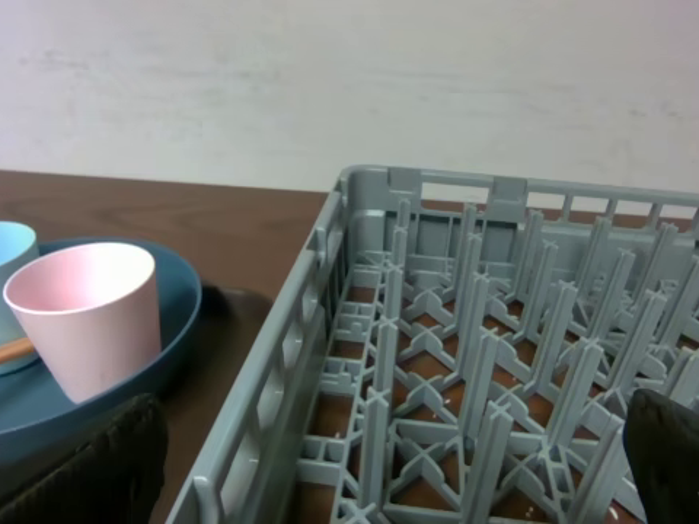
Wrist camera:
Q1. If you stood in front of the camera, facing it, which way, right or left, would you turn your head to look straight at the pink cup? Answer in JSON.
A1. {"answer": "right"}

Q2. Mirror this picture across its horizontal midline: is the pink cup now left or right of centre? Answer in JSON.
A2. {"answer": "left"}

